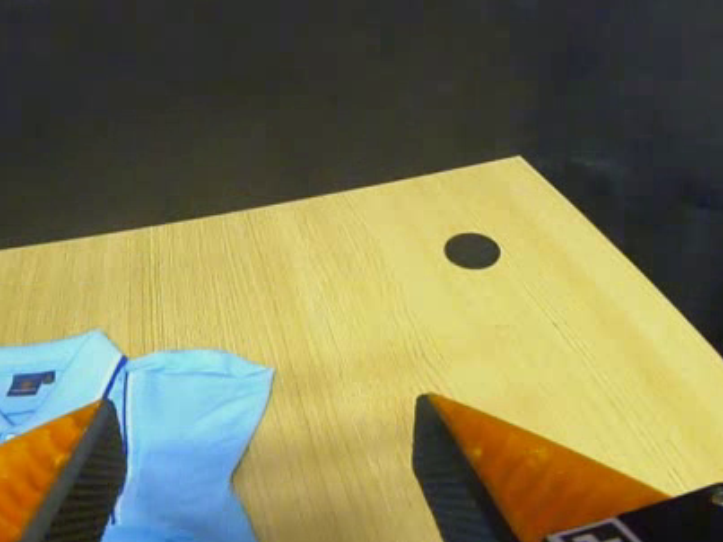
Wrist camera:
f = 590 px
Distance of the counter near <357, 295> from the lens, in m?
0.477 m
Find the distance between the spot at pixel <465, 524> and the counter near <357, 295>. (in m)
0.368 m
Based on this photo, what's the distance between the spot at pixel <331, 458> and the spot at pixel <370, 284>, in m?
0.178 m
